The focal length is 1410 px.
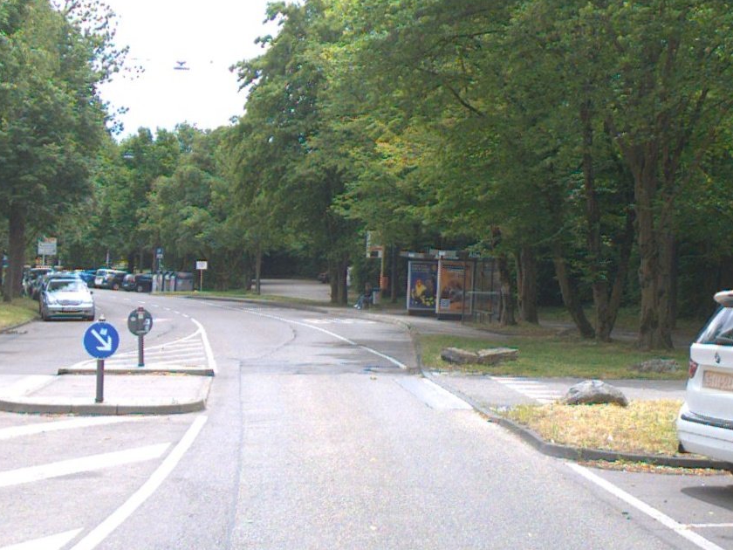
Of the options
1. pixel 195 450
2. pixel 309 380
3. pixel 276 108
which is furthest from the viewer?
pixel 276 108

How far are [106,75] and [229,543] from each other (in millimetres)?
55224

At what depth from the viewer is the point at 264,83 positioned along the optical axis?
73.1 metres

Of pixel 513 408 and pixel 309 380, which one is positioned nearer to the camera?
pixel 513 408

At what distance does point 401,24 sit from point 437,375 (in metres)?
8.50

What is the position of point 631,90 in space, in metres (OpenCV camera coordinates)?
(5.07, -3.36, 26.91)

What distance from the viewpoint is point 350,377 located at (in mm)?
22350

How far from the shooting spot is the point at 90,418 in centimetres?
1546

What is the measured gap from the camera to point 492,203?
3629 cm

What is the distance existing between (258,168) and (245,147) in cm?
229

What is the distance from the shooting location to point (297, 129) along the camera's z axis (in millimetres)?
70080

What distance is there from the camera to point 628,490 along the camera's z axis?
35.6 ft

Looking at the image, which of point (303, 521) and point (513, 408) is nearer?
point (303, 521)

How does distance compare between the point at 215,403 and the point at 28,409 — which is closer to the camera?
the point at 28,409

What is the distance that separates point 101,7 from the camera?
218 ft

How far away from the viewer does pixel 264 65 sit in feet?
237

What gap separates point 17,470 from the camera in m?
11.2

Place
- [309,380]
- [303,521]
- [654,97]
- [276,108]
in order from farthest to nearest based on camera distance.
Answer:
[276,108], [654,97], [309,380], [303,521]

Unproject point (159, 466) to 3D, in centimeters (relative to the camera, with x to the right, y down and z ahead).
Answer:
(-170, 150, 1160)

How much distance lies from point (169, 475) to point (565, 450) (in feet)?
12.3

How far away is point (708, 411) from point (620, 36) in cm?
1587

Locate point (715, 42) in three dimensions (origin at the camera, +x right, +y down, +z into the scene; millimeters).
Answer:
(7206, -4587, 29098)

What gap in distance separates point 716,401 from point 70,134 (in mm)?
47763
